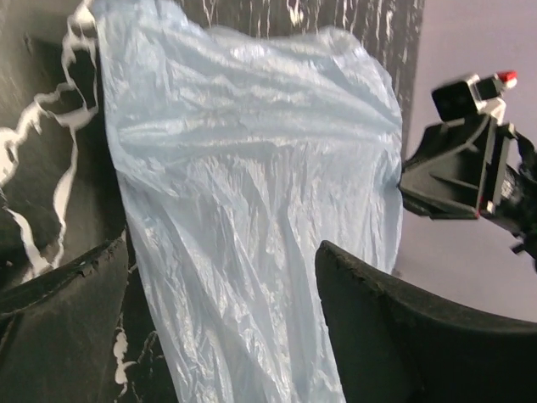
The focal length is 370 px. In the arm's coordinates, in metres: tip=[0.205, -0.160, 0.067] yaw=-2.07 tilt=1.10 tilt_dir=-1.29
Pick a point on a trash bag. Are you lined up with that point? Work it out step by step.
Trash bag: at (254, 123)
Where the gripper would land if lowered vertically: (149, 230)
Error right in the picture ≈ 0.075 m
Error up in the picture ≈ 0.050 m
Picture right, in the arm's axes = (cos(yaw), sin(yaw)) = (cos(-2.07), sin(-2.07)) = (-0.479, -0.878)
Picture up, in the arm's axes = (-sin(yaw), cos(yaw)) = (0.878, -0.479)
Move = error right · picture right + error up · picture up = 0.075 · (-0.479, -0.878) + 0.050 · (0.878, -0.479) = (0.008, -0.090) m
Target = tip + move = (0.205, -0.160) + (0.008, -0.090) = (0.213, -0.250) m
Length of the move = √(0.008² + (-0.090)²) = 0.090 m
Lined up (within 0.02 m)? 0.090 ≥ 0.02, so no
